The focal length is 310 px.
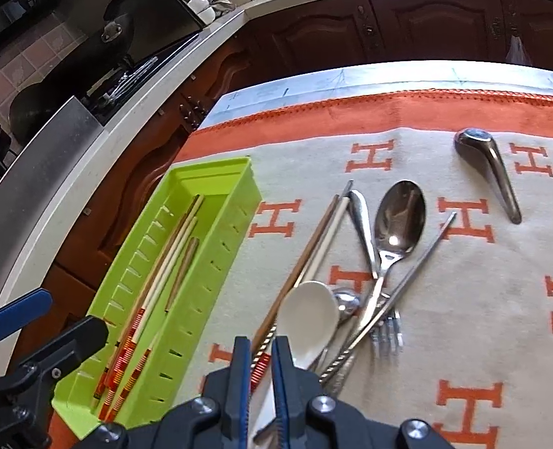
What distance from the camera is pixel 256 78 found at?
0.810 meters

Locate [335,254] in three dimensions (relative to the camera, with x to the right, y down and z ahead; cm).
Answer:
(4.8, 2.4, 24.1)

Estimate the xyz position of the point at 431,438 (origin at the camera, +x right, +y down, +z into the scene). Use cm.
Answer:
(4.2, 5.3, 5.7)

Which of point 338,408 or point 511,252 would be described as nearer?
point 338,408

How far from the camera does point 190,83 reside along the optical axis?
23.03 inches

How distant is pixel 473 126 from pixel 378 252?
0.638 ft

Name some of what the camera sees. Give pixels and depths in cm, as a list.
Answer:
- tray (207, 172): 32.8 cm
- white spoon (306, 316): 19.9 cm

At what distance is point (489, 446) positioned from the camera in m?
0.110

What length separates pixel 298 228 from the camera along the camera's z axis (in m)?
0.273

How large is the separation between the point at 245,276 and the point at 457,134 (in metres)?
0.256

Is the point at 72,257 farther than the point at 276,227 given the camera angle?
Yes

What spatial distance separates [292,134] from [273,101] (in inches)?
4.86

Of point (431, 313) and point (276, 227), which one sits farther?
point (276, 227)

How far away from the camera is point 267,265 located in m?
0.261

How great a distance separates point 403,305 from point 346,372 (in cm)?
6.1

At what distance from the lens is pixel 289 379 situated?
0.087 m

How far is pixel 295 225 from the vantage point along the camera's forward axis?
0.276 meters

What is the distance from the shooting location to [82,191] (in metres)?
0.372
